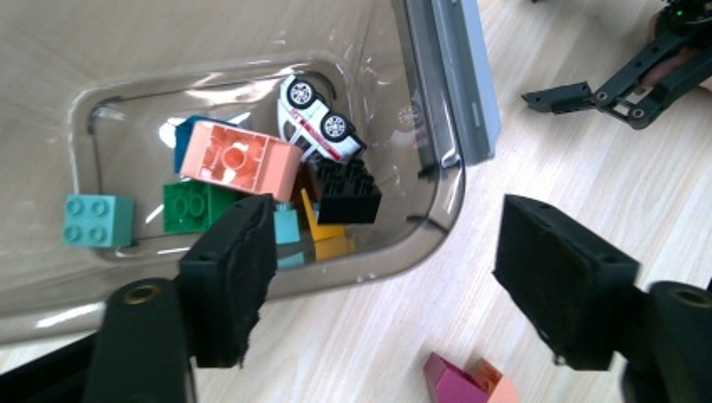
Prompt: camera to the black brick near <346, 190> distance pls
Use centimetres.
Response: 18.9

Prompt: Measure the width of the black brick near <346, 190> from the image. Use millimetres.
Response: 30

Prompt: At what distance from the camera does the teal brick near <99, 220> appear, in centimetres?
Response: 22.2

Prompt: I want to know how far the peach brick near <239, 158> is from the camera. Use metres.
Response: 0.196

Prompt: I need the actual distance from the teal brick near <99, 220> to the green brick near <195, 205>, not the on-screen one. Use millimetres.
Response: 58

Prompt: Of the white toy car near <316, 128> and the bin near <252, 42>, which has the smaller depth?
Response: white toy car

